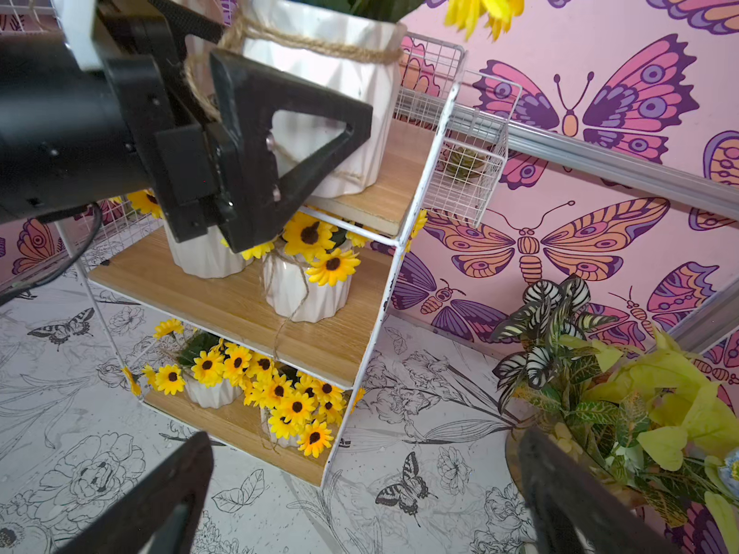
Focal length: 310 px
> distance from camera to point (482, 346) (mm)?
690 mm.
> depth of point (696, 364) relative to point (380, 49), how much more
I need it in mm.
373 mm.
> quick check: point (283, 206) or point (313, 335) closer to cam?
Point (283, 206).
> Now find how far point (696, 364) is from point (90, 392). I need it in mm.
969 mm.
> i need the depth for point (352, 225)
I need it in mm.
184 mm.
